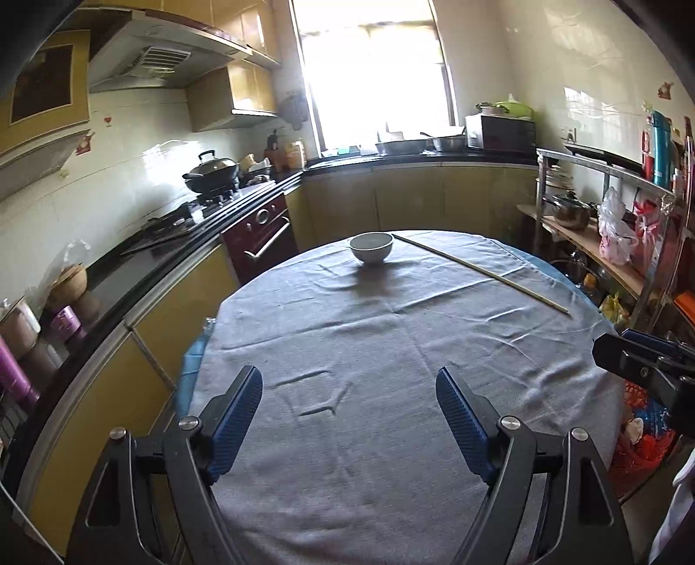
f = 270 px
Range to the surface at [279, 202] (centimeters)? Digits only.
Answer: 116.3
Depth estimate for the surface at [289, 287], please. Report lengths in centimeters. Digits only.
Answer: 64.3
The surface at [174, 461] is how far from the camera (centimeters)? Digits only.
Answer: 5.4
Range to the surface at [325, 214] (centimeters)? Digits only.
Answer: 162.4
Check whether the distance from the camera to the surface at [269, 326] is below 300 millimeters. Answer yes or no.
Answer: No.
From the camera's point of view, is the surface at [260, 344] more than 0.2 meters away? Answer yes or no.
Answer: Yes.
